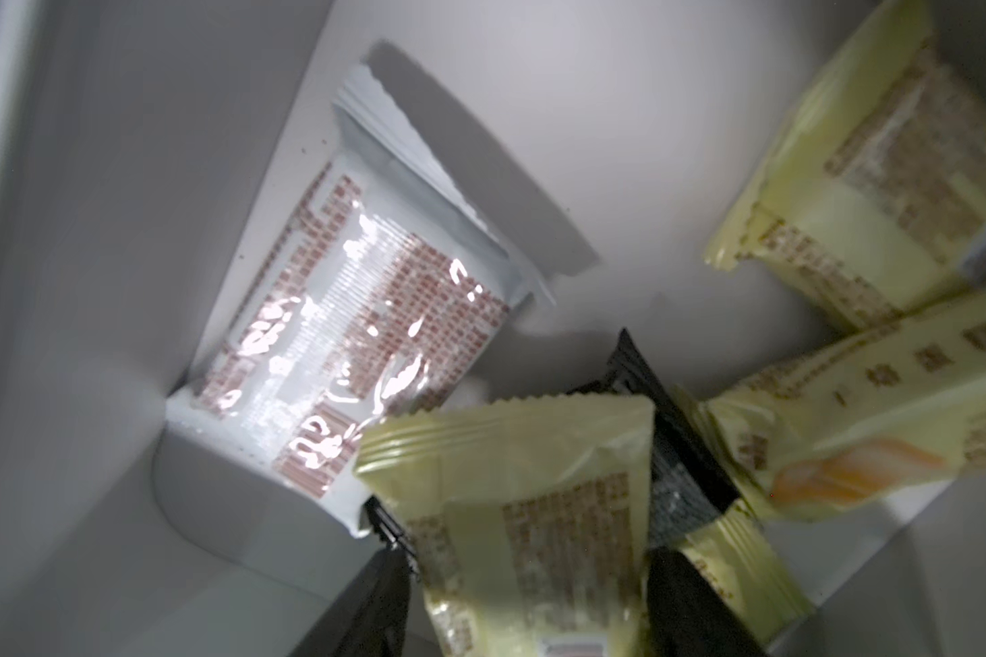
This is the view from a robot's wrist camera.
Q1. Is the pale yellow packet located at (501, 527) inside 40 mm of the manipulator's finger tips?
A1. Yes.

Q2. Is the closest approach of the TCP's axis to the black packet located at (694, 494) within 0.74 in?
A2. No.

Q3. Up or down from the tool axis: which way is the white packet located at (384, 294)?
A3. Up.

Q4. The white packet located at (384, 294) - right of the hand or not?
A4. No.

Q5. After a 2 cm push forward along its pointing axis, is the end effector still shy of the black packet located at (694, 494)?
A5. No.

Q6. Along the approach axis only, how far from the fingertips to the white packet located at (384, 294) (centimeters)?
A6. About 1.4 cm.

